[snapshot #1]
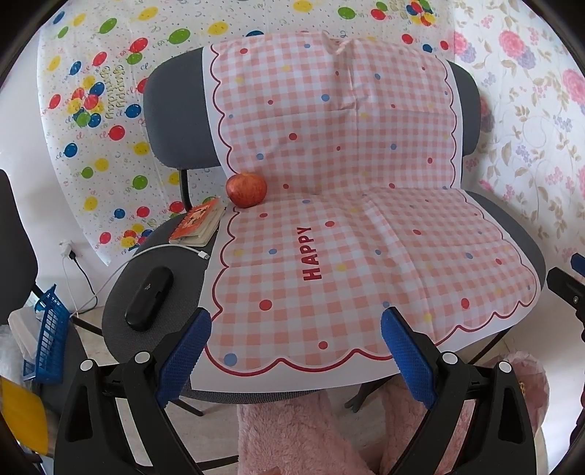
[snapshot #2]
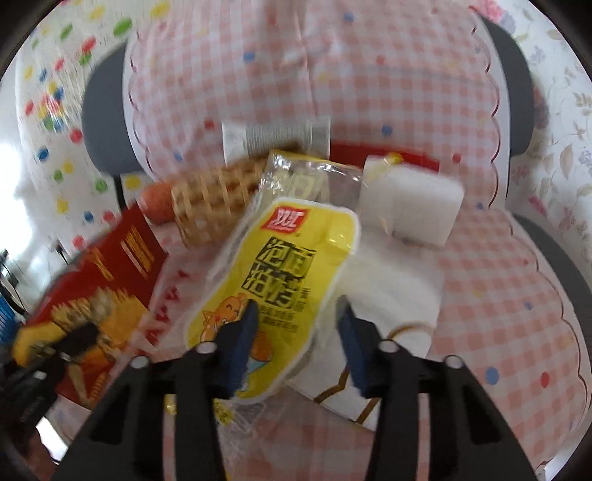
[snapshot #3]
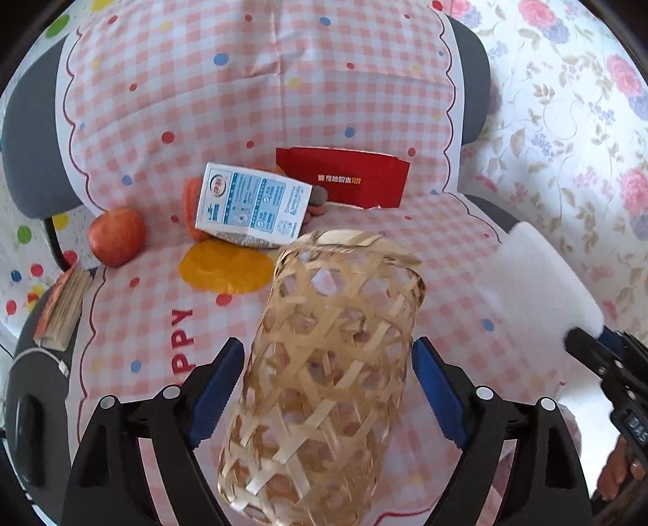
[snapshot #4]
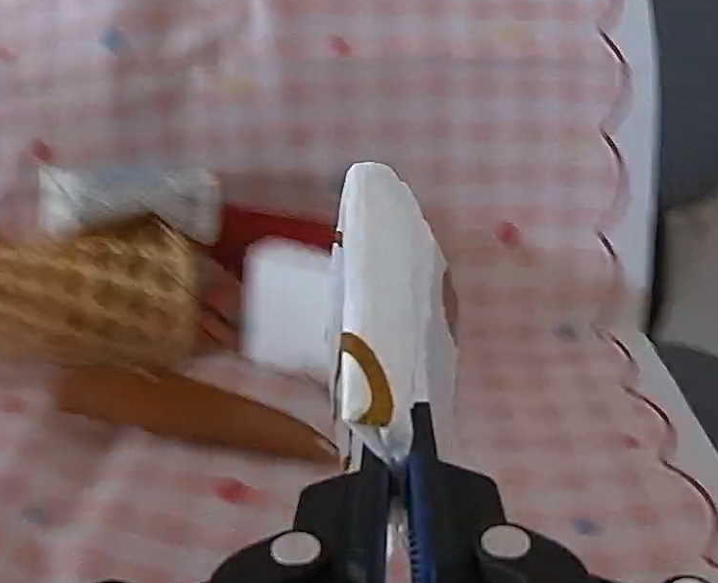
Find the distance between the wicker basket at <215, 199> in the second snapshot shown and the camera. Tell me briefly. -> Roughly 17.3 centimetres.
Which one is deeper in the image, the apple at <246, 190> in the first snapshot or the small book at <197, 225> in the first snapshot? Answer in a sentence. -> The more distant is the apple.
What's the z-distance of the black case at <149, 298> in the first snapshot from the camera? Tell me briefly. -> Close to 24.3 centimetres.
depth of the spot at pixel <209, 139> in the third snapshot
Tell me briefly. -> Somewhere near 21.8 centimetres.
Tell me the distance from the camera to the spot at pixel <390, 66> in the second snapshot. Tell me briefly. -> 18.6 centimetres, roughly.
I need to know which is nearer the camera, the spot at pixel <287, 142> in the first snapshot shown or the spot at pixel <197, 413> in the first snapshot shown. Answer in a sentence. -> The spot at pixel <287, 142> in the first snapshot shown is in front.
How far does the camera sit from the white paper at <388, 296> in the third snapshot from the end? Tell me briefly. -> 13.9 centimetres.
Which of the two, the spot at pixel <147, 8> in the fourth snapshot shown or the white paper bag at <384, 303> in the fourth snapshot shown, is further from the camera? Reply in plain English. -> The spot at pixel <147, 8> in the fourth snapshot shown, I'd say.
